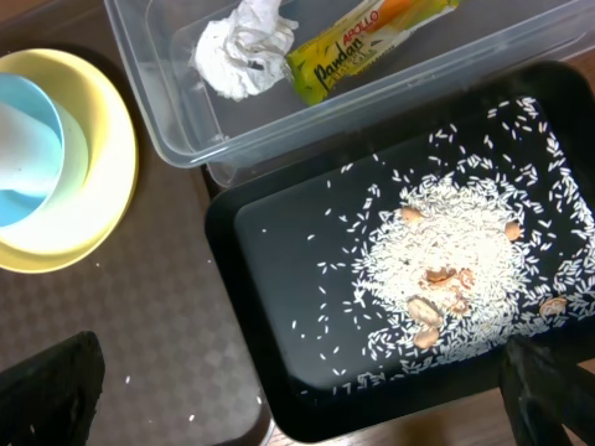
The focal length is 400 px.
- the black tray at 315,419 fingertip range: 0.23 meters
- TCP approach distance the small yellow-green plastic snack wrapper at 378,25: 0.25 meters
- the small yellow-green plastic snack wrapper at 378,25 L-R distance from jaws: right by 0.06 meters
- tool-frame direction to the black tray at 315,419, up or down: down
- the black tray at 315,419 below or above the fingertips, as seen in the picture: below
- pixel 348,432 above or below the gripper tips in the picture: below
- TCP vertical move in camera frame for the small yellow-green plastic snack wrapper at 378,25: up
